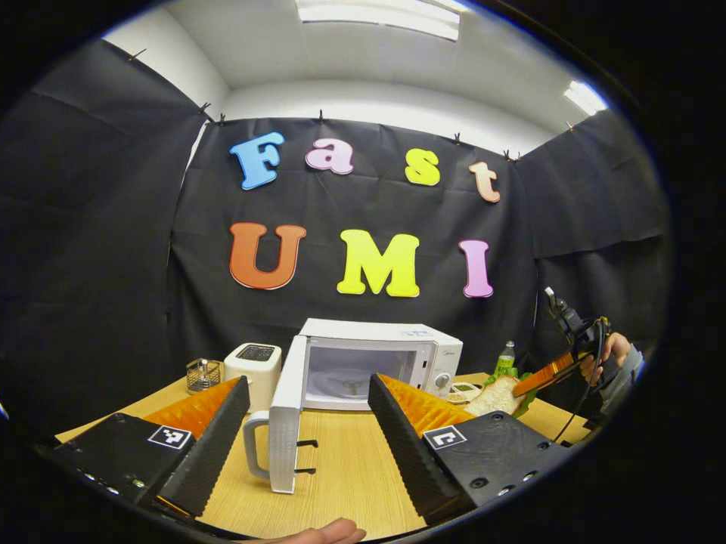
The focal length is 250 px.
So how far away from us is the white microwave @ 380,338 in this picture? 0.541 metres.
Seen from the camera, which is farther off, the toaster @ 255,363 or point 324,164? Point 324,164.
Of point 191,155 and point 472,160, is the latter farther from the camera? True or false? True.
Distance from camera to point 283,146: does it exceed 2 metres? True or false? False.
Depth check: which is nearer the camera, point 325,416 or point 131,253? Point 325,416.
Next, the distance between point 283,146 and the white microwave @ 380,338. 1.036 metres.
